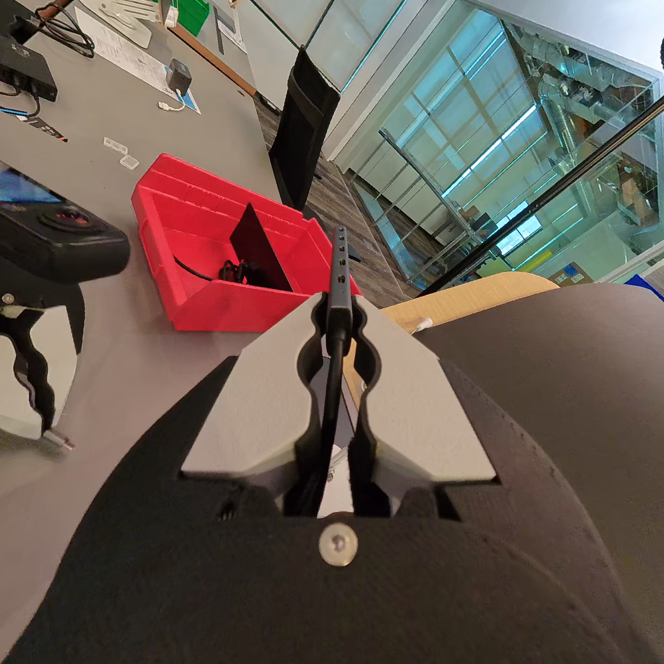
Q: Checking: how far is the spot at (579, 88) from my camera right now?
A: Roughly 12.7 feet
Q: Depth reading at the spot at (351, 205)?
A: Roughly 13.8 feet
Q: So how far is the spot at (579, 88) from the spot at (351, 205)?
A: Roughly 10.5 feet
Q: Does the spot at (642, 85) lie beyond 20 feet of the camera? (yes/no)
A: No
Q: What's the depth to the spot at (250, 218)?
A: Roughly 1.6 feet
